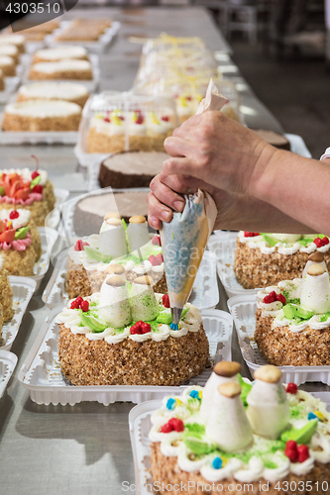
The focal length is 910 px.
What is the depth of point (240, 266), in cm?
150.3
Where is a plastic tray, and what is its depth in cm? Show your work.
Location: (63, 392)
Edges: (20, 380), (230, 348)
Size in pixels = sqrt((230 - 20)^2 + (380 - 348)^2) = 212 px
True size ≈ 28.4 cm
Depth = focal length * true size / size in pixels = 910 * 28.4 / 212 = 121.9 cm
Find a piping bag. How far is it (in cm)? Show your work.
Location: (188, 232)
Edges: (172, 329), (212, 81)
Size in pixels = sqrt((212 - 172)^2 + (329 - 81)^2) = 251 px
True size ≈ 27.7 cm
Depth = focal length * true size / size in pixels = 910 * 27.7 / 251 = 100.4 cm
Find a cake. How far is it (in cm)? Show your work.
Location: (130, 339)
Edges: (60, 333), (207, 345)
Size in pixels = sqrt((207 - 60)^2 + (345 - 333)^2) = 147 px
True size ≈ 19.4 cm
Depth = focal length * true size / size in pixels = 910 * 19.4 / 147 = 120.1 cm
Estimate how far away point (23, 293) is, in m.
1.445
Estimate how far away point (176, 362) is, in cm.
119.3
